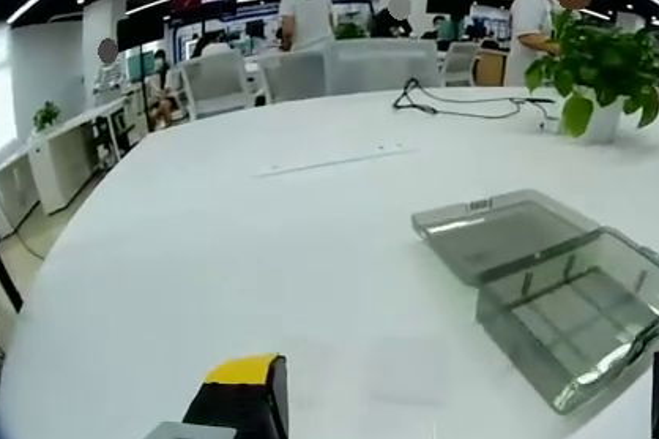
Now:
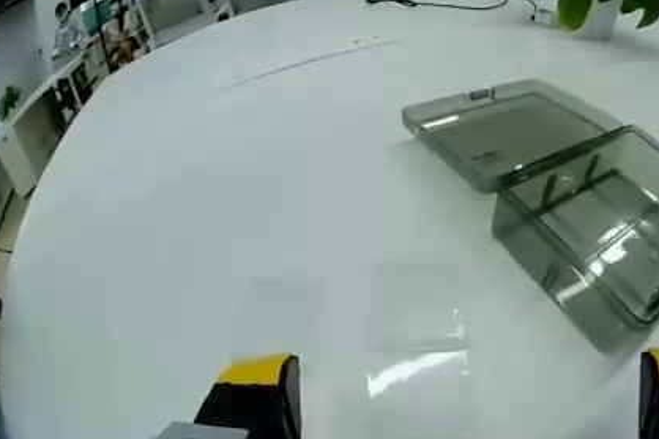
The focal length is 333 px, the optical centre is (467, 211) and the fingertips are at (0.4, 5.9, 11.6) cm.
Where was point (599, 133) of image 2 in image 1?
[578, 235]
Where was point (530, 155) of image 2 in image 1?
[512, 255]
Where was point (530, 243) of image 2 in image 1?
[505, 329]
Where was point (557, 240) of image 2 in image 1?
[524, 328]
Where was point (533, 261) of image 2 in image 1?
[508, 343]
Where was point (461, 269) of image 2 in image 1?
[445, 347]
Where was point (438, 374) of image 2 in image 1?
[418, 426]
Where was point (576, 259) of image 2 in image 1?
[544, 342]
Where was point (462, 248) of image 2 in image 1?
[448, 332]
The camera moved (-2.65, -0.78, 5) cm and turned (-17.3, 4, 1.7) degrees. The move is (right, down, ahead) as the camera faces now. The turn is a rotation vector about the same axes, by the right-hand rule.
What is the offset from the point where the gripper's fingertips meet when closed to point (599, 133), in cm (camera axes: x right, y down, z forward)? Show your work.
In image 1: (578, 235)
Lens distortion: too large to triangulate
Depth by eye ~ 27.8 cm
Right of the camera ~ 11.9 cm
Down from the camera ~ -7.1 cm
Offset = (right, down, depth) - fingertips = (11.9, -7.1, 27.8) - (0.4, 5.9, 11.6) = (11.5, -13.0, 16.2) cm
Is that point where the fingertips would close? no
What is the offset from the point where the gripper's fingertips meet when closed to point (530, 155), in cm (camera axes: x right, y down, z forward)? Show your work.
In image 1: (512, 255)
Lens distortion: small
Without the rotation = (512, 255) rotated by (17.3, -4, -1.7) degrees = (488, 153)
Parallax in x = 488 - 530 = -42 px
Pixels from centre = 488 - 467 = 21 px
Depth = (focal length * move right - pixels from centre * move ahead) / parallax = (333 * (-2.65) - 21 * 5) / (-42) = (-882.45 - 105) / (-42) = -987.45 / (-42) = 23.5 cm
Right of the camera ~ 4.6 cm
Down from the camera ~ -4.1 cm
Offset = (right, down, depth) - fingertips = (4.6, -4.1, 23.5) - (0.4, 5.9, 11.6) = (4.2, -10.0, 11.9) cm
Is that point where the fingertips would close? no
